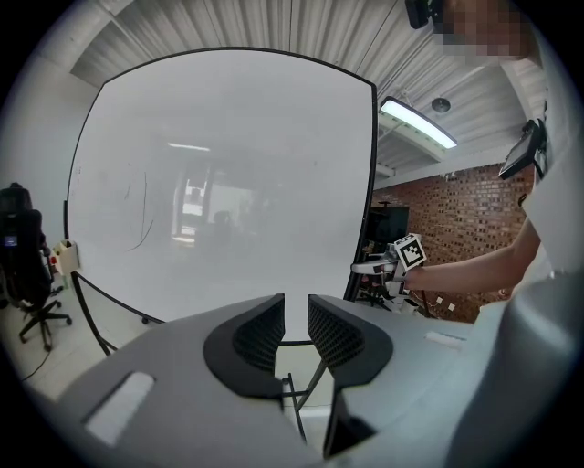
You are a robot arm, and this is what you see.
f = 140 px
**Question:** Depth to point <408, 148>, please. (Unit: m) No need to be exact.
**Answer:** 1.92 meters.

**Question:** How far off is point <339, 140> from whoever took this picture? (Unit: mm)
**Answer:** 326 millimeters.

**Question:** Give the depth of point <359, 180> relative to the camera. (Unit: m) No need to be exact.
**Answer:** 0.34 meters.

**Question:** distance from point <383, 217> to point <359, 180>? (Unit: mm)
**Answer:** 2349 millimeters.

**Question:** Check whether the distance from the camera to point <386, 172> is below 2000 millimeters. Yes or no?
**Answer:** No.

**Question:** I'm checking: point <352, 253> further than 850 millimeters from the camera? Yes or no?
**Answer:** No.

